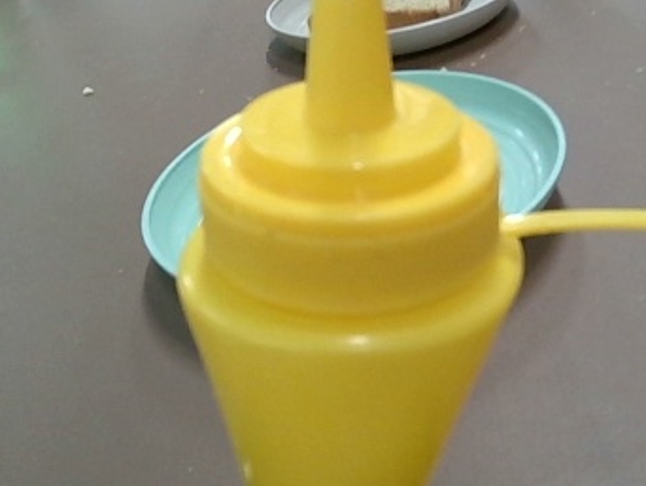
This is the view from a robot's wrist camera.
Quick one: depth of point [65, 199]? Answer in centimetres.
44.5 centimetres
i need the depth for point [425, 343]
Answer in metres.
0.081 metres
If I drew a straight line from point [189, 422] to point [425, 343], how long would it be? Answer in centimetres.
20.7 centimetres
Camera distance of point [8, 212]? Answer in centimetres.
44.5 centimetres
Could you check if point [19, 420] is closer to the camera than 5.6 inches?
no
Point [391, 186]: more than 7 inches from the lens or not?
no
